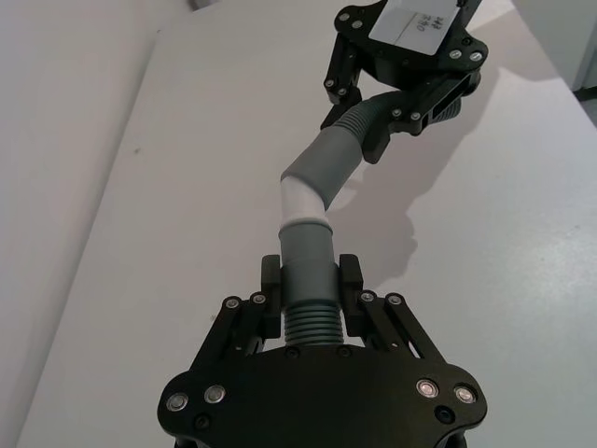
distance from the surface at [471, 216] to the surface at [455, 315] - 8.7 cm
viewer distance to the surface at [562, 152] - 30.2 cm
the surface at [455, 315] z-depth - 24.8 cm
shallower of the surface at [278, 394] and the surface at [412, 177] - the surface at [278, 394]
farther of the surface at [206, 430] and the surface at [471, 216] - the surface at [471, 216]
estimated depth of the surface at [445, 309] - 25.2 cm
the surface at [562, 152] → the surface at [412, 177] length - 12.1 cm
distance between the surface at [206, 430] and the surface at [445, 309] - 20.7 cm
